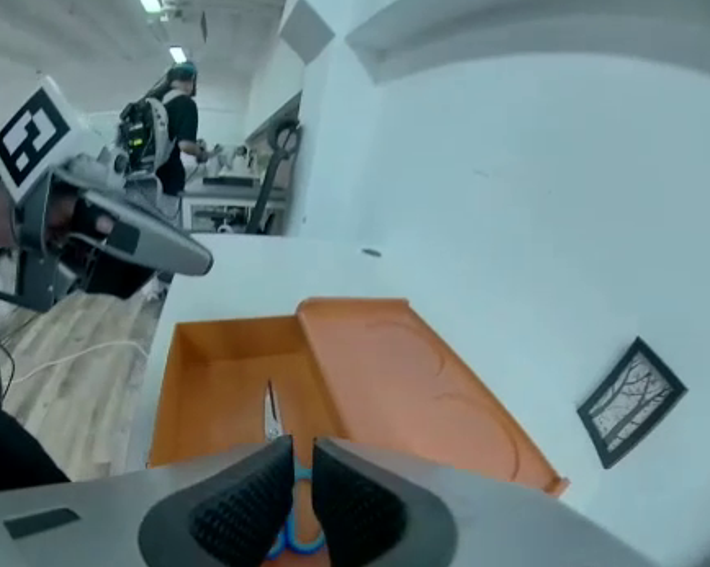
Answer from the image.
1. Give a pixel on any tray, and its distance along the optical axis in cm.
column 208, row 386, 23.9 cm
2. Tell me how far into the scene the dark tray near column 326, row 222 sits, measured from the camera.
I can't tell, because I don't see any dark tray.
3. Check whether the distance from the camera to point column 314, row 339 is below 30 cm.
Yes
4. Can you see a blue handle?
Yes
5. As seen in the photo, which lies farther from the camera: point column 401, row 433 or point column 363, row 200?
Point column 363, row 200 is the more distant one.
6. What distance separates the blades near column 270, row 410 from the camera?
24.0 cm.
